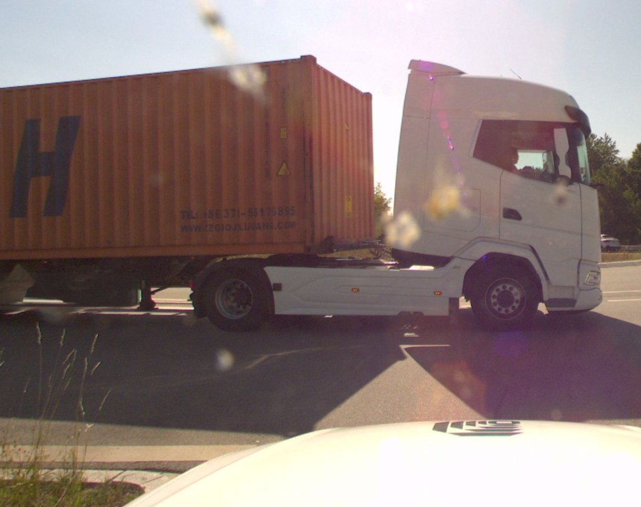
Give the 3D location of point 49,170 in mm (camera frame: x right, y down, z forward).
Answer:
(-4184, -1388, 10230)

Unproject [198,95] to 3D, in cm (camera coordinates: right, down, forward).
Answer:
(-173, -240, 888)

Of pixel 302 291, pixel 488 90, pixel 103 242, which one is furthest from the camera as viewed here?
pixel 103 242

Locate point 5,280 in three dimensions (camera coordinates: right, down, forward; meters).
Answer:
(-4.95, 0.38, 10.76)

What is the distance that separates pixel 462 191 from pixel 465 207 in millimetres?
244

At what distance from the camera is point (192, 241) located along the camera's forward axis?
29.9 feet

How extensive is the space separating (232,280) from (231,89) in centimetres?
286

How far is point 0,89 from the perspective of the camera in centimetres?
1064

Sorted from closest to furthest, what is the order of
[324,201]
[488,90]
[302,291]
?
[488,90]
[302,291]
[324,201]

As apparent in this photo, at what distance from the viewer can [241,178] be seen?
8660 mm

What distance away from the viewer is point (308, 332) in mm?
8191

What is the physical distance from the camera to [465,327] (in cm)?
747

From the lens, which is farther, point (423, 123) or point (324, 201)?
point (324, 201)

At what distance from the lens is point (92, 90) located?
9.76m

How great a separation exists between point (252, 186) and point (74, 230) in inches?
130

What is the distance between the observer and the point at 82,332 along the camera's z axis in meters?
9.80

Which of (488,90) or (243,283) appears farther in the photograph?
(243,283)

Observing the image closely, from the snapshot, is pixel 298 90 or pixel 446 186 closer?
pixel 446 186

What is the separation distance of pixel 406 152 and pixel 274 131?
6.67ft

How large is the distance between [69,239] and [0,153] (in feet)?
6.57

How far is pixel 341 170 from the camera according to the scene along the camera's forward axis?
9.91 m

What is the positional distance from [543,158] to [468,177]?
110 centimetres

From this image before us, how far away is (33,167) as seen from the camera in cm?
1041
